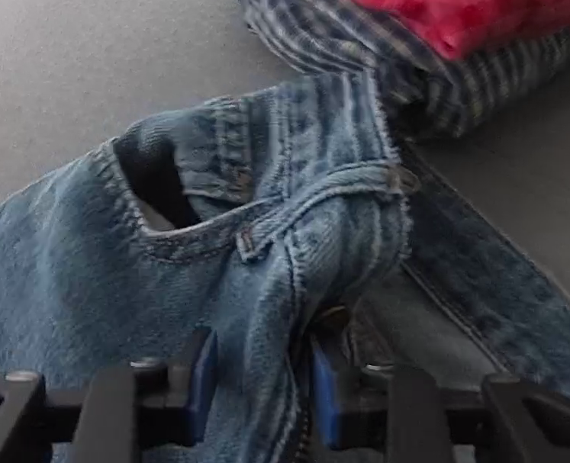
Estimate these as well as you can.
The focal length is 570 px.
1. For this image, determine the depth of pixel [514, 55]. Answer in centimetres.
21.4
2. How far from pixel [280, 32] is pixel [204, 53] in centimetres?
7.1
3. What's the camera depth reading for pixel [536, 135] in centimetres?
23.7
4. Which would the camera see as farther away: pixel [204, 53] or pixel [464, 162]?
pixel [204, 53]
